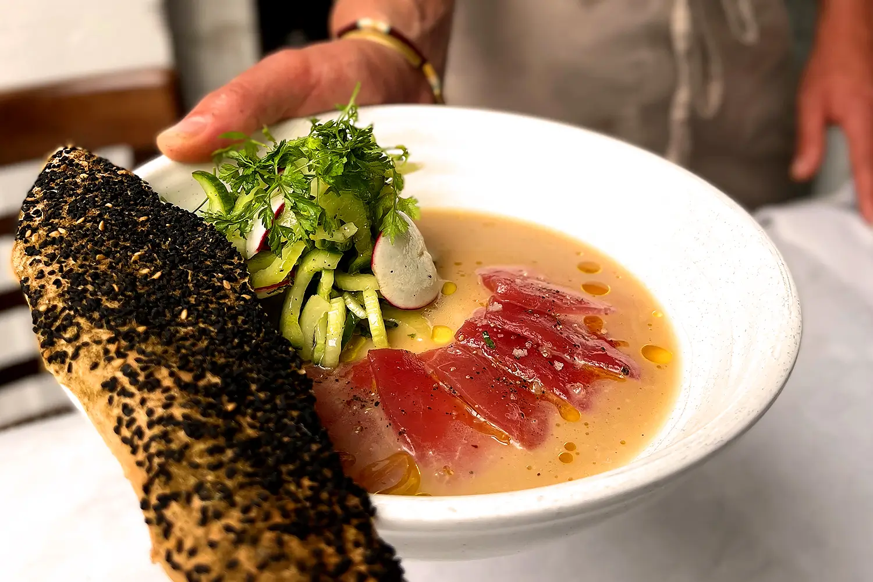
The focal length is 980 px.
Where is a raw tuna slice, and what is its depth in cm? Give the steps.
Position in the image: (560, 337)
Endpoints: (487, 307), (637, 370)
Span in the image = √((637 - 487)² + (370 - 307)²) = 163 px
True span ≈ 5.7 cm
Depth = focal length × true span / span in the image = 980 × 5.7 / 163 = 34.3 cm
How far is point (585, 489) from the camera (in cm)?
25.4
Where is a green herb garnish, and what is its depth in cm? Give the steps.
Position in the image: (312, 181)
Endpoints: (203, 213), (403, 176)
Span in the image = √((403 - 203)² + (213 - 176)²) = 203 px
True span ≈ 7.2 cm
Depth = focal length × true span / span in the image = 980 × 7.2 / 203 = 34.8 cm
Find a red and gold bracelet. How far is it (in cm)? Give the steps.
Position in the image: (396, 45)
Endpoints: (355, 21), (442, 81)
Span in the image = √((442 - 355)² + (81 - 21)²) = 106 px
True span ≈ 5.3 cm
Depth = focal length × true span / span in the image = 980 × 5.3 / 106 = 49.0 cm
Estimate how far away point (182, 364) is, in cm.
27.8
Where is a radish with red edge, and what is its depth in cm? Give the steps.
Position in the image: (405, 269)
Endpoints: (398, 212), (417, 308)
Span in the image = √((417 - 398)² + (308 - 212)²) = 98 px
True span ≈ 3.5 cm
Depth = focal length × true span / span in the image = 980 × 3.5 / 98 = 35.0 cm
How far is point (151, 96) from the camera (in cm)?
62.2
